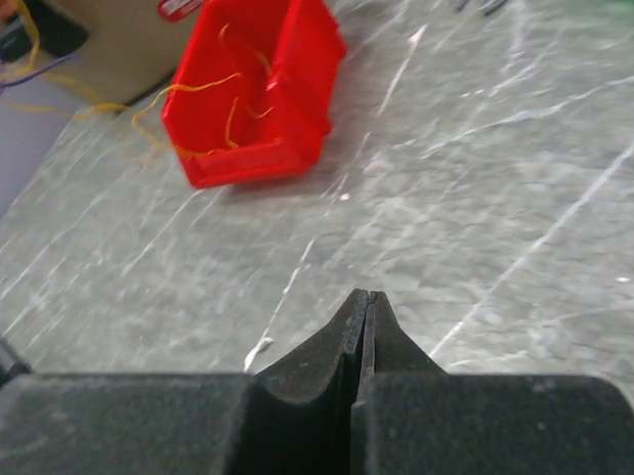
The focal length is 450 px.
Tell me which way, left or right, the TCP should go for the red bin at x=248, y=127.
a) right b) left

b

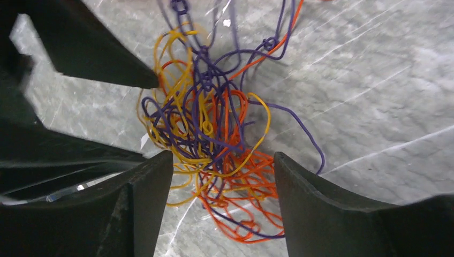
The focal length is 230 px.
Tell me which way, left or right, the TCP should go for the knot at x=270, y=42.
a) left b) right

b

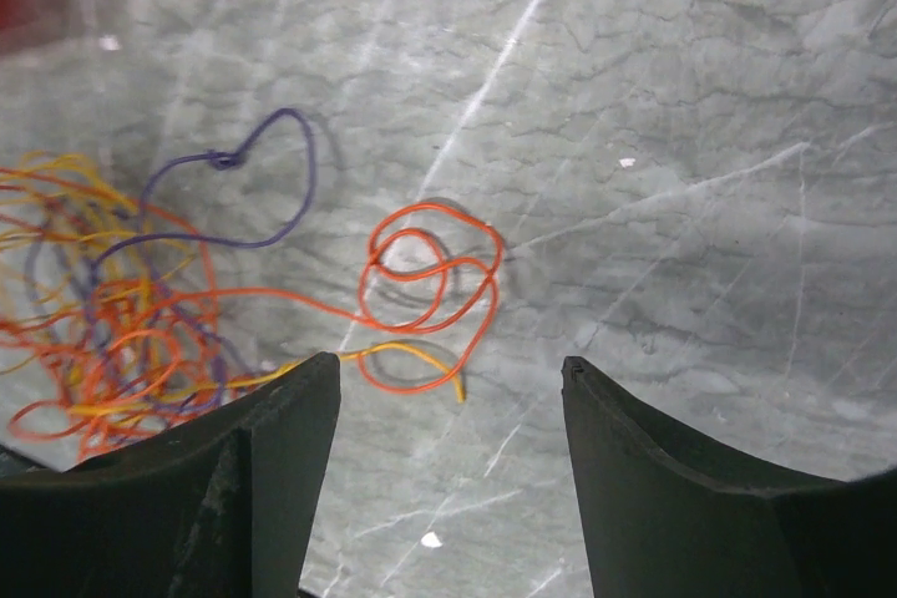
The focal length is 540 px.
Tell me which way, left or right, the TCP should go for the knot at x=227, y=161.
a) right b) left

b

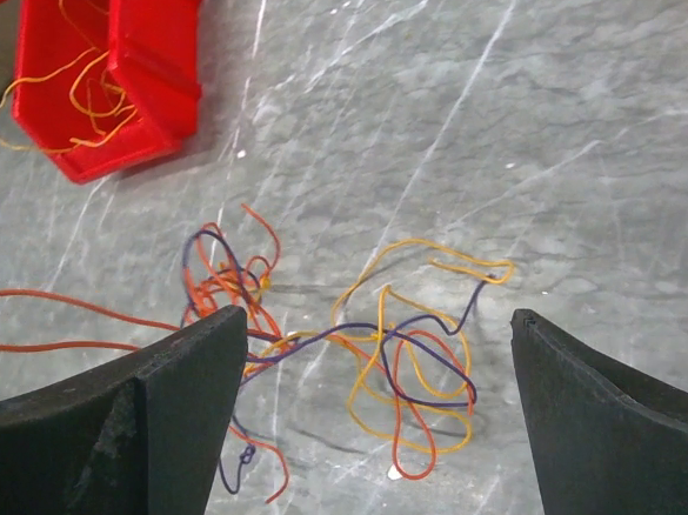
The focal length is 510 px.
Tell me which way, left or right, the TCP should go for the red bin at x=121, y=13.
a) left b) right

a

